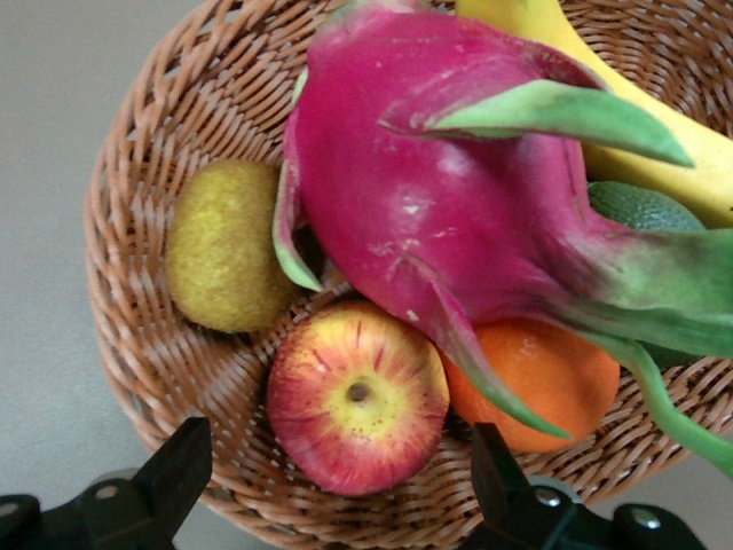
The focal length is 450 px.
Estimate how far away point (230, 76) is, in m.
0.176
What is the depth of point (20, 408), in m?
0.214
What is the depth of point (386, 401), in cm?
16.2
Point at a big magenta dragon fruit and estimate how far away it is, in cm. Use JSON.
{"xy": [446, 218], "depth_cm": 12.6}
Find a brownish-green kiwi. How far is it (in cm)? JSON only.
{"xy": [227, 246], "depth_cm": 15.9}
